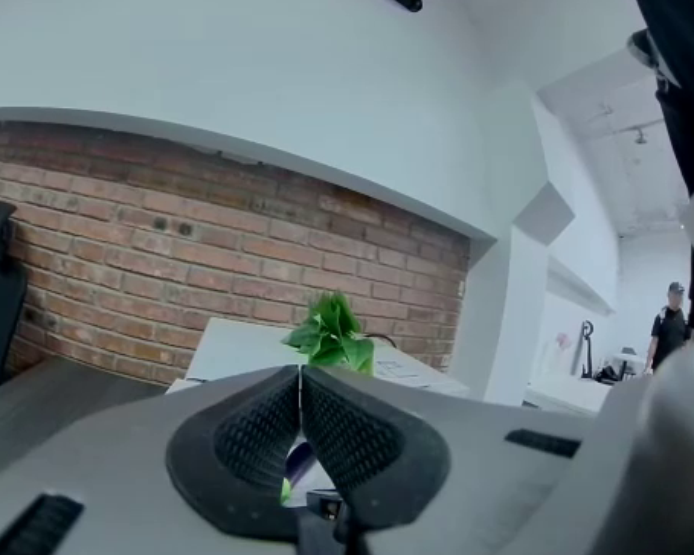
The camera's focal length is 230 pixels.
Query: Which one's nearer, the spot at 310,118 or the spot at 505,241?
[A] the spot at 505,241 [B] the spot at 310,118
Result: [B] the spot at 310,118
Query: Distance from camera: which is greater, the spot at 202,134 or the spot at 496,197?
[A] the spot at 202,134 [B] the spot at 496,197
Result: [B] the spot at 496,197
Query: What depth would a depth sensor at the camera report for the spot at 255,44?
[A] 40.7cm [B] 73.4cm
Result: [A] 40.7cm
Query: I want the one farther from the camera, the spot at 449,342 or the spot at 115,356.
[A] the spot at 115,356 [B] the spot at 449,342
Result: [B] the spot at 449,342
